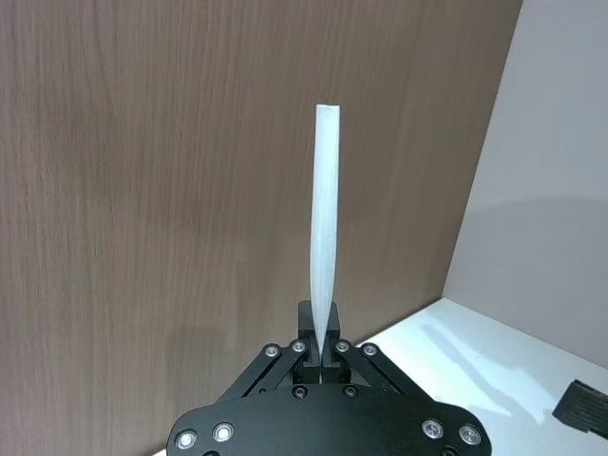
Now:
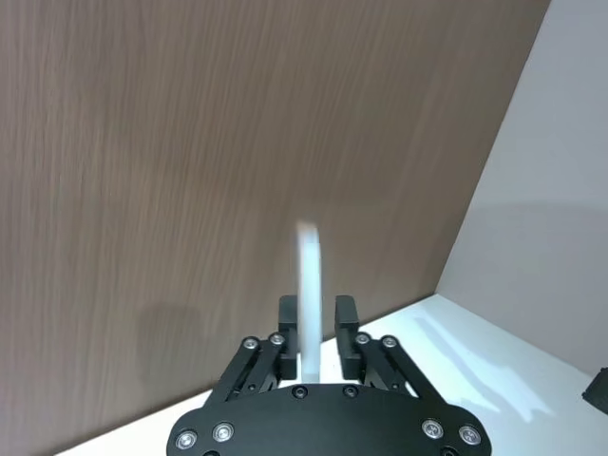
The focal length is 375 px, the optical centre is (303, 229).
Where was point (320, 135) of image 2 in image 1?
[298, 164]
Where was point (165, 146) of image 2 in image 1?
[144, 198]
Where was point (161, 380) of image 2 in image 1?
[166, 414]
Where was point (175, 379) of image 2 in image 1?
[180, 412]
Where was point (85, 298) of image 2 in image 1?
[83, 347]
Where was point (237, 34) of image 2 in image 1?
[202, 86]
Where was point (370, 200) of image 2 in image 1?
[360, 218]
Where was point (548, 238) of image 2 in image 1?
[548, 234]
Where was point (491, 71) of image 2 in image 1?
[471, 76]
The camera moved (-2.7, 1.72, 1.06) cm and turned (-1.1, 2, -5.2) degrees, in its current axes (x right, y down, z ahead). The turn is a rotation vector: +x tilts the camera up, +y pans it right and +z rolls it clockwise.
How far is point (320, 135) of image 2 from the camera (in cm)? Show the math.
In image 1: (298, 164)
Lens distortion: small
With the camera's turn undone = (298, 164) rotated by (1.1, -2, 5.2) degrees = (291, 156)
Parallax in x = 291 - 320 = -29 px
Pixels from centre = 291 - 303 = -12 px
Depth = (focal length * move right - pixels from centre * move ahead) / parallax = (375 * (-2.7) - (-12) * 1.06) / (-29) = (-1012.5 - (-12.72)) / (-29) = -999.78 / (-29) = 34.5 cm
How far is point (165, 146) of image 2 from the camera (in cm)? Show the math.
In image 1: (144, 198)
Lens distortion: small
With the camera's turn undone = (144, 198) rotated by (1.1, -2, 5.2) degrees = (132, 175)
Parallax in x = 132 - 165 = -33 px
Pixels from centre = 132 - 303 = -171 px
Depth = (focal length * move right - pixels from centre * move ahead) / parallax = (375 * (-2.7) - (-171) * 1.06) / (-33) = (-1012.5 - (-181.26)) / (-33) = -831.24 / (-33) = 25.2 cm
